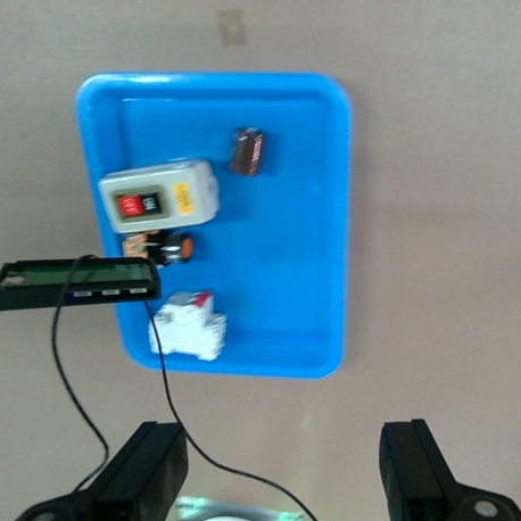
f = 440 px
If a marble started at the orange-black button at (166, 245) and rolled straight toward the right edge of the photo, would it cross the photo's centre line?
yes

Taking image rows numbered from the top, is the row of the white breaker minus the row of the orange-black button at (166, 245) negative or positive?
positive

